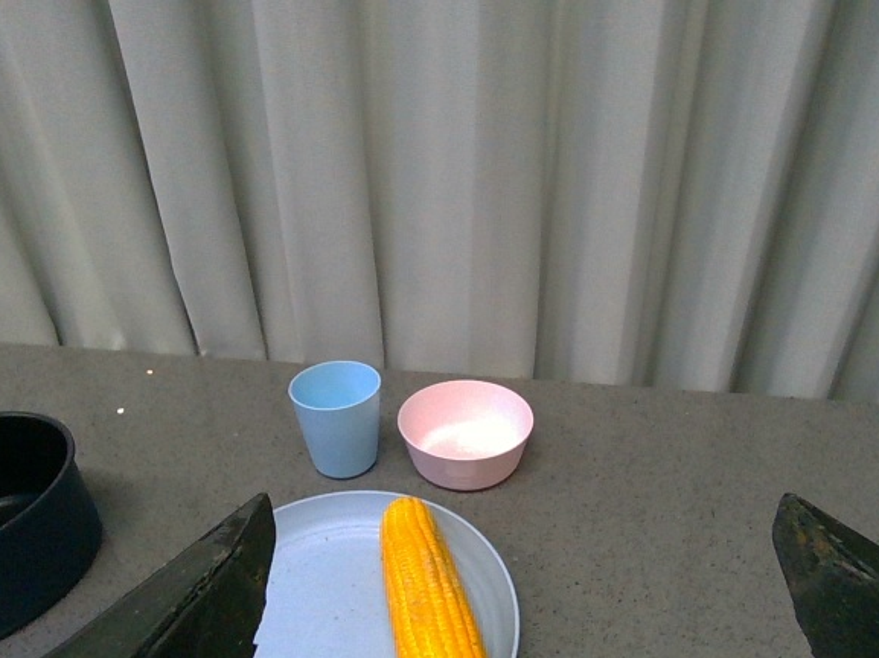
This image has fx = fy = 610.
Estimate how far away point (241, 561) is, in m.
0.085
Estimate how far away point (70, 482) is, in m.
0.429
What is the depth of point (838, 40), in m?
0.520
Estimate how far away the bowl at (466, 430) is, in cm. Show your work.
Real span ≈ 11.3 cm
Edges: (402, 434), (529, 434)
Apparent span = 529 - 402 = 127 px
Distance from the camera = focal length * real span / apparent span = 610 * 11.3 / 127 = 54.3 cm
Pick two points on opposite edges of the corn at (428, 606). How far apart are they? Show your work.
Real span ≈ 4.8 cm
Edges: (390, 619), (465, 594)
Apparent span = sqrt((465 - 390)^2 + (619 - 594)^2) = 79 px
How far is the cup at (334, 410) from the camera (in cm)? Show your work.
Real span ≈ 10.3 cm
Edges: (334, 361), (334, 477)
Apparent span = 477 - 361 = 116 px
Distance from the camera = focal length * real span / apparent span = 610 * 10.3 / 116 = 54.2 cm
